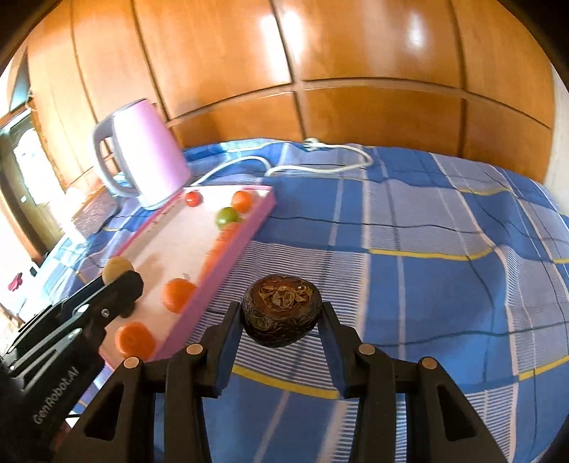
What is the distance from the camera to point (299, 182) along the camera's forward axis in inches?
13.34

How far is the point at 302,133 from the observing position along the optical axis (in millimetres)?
463

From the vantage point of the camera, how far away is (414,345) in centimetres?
14.0

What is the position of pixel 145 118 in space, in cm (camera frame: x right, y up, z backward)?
(-26.6, 25.9, -31.9)

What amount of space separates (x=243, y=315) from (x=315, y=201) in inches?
9.18

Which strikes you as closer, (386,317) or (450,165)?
(386,317)

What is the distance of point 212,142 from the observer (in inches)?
20.95

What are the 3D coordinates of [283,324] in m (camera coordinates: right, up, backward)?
(0.002, -0.036, -0.100)

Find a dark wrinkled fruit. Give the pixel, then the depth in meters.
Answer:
[282,313], 0.102 meters

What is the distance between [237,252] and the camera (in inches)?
9.80

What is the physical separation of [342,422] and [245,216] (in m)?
0.274

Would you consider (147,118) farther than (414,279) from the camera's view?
Yes

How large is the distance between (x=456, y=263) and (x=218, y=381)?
249mm

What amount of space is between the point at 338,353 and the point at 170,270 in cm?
24.5

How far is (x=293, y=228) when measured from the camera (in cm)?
27.9

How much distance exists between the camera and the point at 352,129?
420 millimetres

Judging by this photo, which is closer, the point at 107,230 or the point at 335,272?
the point at 335,272

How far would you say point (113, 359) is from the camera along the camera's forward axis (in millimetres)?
165
